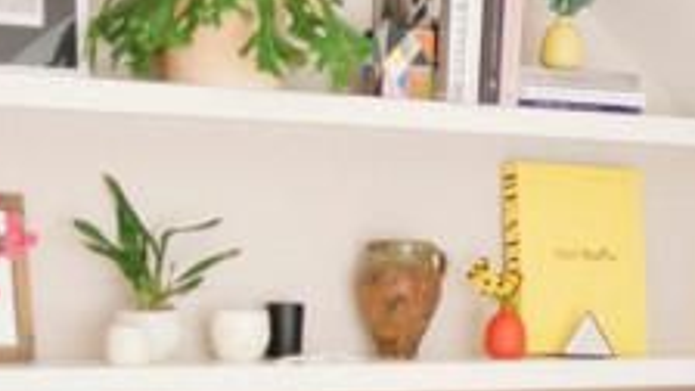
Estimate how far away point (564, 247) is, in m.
4.359
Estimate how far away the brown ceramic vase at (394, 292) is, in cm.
408.2
